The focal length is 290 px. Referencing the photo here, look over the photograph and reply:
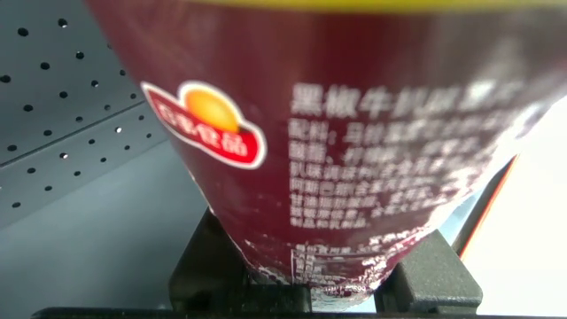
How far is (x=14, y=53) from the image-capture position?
0.196 metres

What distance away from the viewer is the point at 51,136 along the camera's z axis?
0.238m

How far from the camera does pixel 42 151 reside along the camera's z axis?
9.44 inches

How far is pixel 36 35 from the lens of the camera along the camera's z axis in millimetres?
199
